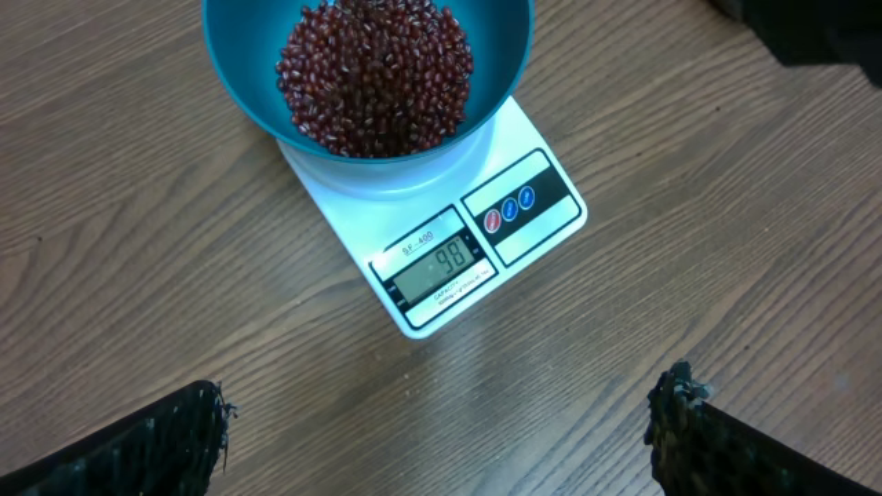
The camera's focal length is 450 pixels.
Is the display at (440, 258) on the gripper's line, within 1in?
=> no
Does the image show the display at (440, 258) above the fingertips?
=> yes
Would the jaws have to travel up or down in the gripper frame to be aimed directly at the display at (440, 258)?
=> down
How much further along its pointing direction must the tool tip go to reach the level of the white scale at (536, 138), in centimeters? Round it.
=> 24cm
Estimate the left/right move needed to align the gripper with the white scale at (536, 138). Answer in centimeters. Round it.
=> right by 6cm
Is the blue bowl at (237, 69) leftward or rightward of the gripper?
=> left
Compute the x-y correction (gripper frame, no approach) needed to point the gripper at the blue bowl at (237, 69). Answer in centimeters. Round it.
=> left by 11cm, then up by 5cm
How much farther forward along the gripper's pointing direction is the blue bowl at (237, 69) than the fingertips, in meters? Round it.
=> 0.18m
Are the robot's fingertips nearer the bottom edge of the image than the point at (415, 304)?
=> yes
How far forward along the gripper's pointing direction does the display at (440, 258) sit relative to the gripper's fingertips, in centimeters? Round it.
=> 19cm
